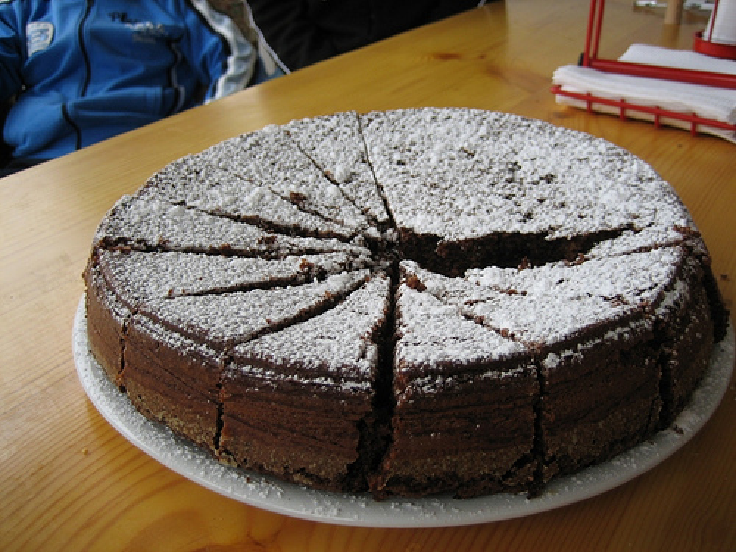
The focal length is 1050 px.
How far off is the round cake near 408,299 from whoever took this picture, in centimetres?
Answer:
42.2 centimetres
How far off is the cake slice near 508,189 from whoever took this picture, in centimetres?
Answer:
49.3 centimetres
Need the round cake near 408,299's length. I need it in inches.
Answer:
9.9 inches
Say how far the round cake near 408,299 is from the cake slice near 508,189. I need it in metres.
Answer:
0.100 metres
